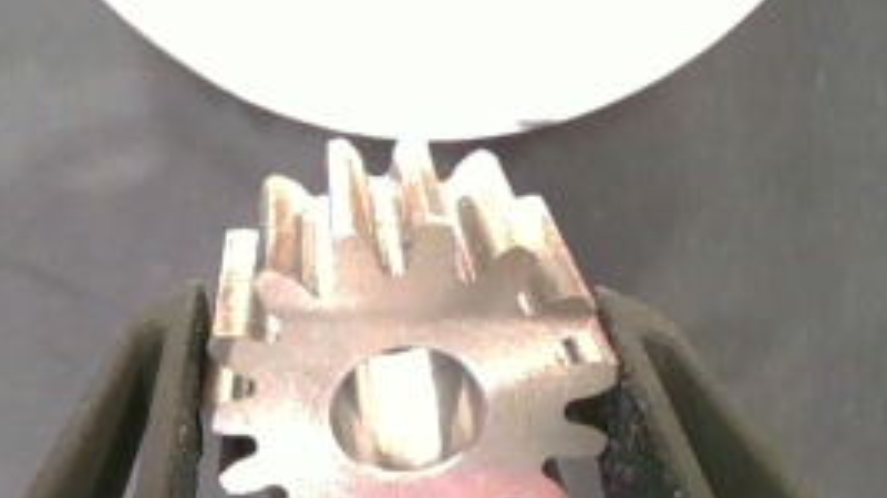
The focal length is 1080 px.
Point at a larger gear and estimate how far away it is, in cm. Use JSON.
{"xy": [410, 340], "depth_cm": 10.5}
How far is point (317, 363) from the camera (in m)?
0.106
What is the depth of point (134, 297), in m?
0.197
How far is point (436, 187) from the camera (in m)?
0.112
